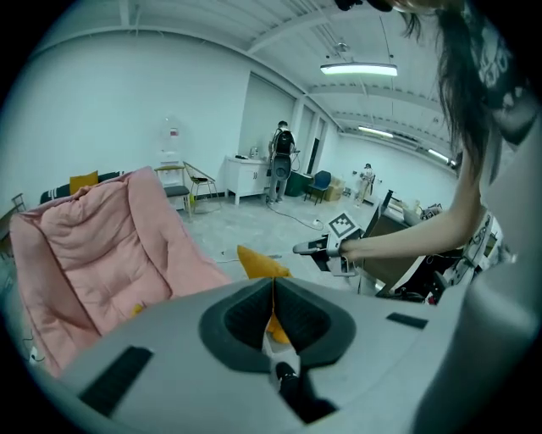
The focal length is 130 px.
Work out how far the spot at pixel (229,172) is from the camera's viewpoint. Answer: Roughly 2.14 m.
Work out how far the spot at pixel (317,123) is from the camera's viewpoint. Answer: Roughly 3.35 m.
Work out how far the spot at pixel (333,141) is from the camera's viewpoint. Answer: Roughly 4.29 m.
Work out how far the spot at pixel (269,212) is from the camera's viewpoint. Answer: Roughly 2.15 m.
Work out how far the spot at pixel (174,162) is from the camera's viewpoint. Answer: Roughly 1.39 m.
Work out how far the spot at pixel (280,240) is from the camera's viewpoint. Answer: Roughly 1.54 m.
